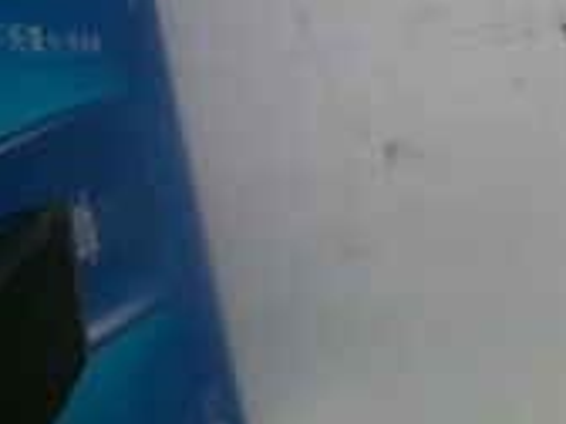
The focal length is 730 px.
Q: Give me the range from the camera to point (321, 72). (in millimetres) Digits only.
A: 270
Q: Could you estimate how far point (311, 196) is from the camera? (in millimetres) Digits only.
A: 281
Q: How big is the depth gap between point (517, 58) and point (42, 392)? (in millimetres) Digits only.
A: 169
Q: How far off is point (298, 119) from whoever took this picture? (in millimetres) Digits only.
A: 275
